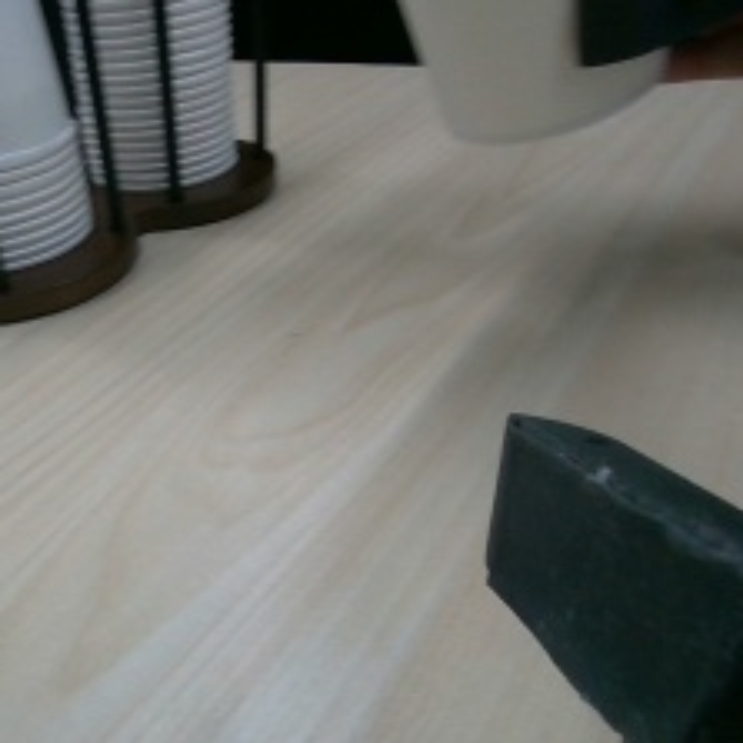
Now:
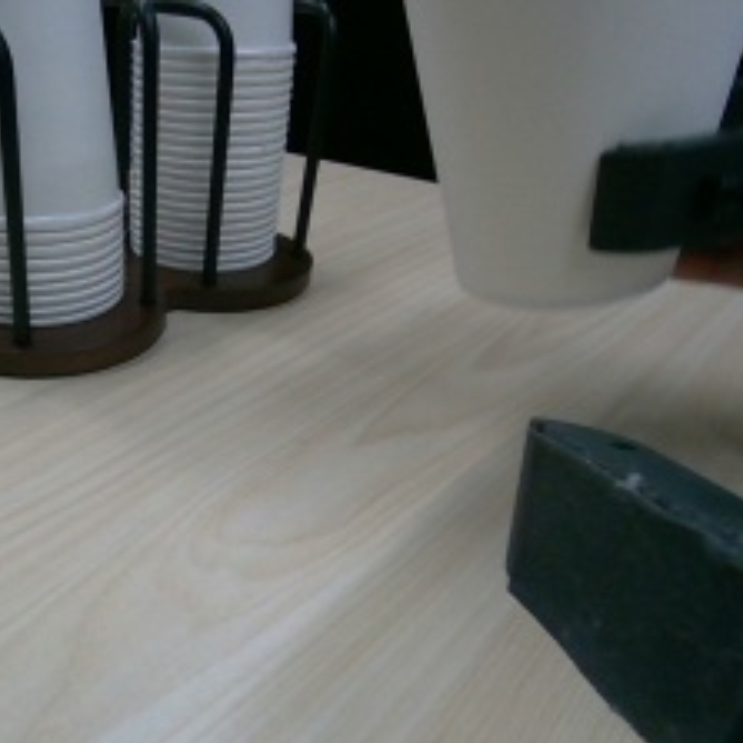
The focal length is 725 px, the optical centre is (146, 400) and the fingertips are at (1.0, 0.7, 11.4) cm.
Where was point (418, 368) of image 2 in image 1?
[398, 246]
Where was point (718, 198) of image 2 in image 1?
out of view
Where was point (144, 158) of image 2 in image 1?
[90, 83]
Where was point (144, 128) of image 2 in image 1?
[85, 51]
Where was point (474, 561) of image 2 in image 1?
[482, 417]
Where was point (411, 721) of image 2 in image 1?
[444, 573]
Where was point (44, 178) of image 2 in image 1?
out of view
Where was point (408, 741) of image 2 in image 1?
[443, 591]
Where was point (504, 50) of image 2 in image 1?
out of view
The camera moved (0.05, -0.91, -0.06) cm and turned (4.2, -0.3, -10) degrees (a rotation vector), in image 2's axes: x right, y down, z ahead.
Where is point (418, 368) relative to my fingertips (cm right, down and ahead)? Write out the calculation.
In image 1: (398, 246)
Lens distortion: small
Corrected for the turn = (398, 246) rotated by (-4.2, 0.3, 10) degrees = (418, 346)
Disparity in y = 346 - 368 = -22 px
Pixels from centre = 346 - 400 = -54 px
Depth = (focal length · move down - pixels from centre · move ahead) / disparity = (725 · (-0.91) - (-54) · (-0.06)) / (-22) = (-659.75 - 3.24) / (-22) = -662.99 / (-22) = 30.1 cm
Right of the camera = (x - centre x) · depth / focal length = (418 - 146) · 30.1 / 725 = 11.3 cm
Down from the camera = (y - centre y) · depth / focal length = (368 - 400) · 30.1 / 725 = -1.3 cm
From the fingertips = (right, down, depth) - fingertips = (11.3, -1.3, 30.1) - (1.0, 0.7, 11.4) = (10.3, -2.0, 18.7) cm
Between the fingers? no
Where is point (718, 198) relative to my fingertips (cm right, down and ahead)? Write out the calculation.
In image 1: out of view, so can't triangulate
Depth ≈ 15.6 cm
Right of the camera = (x - centre x) · depth / focal length = (718 - 146) · 15.6 / 725 = 12.3 cm
Down from the camera = (y - centre y) · depth / focal length = (198 - 400) · 15.6 / 725 = -4.3 cm
From the fingertips = (right, down, depth) - fingertips = (12.3, -4.3, 15.6) - (1.0, 0.7, 11.4) = (11.3, -5.0, 4.2) cm
Between the fingers? no
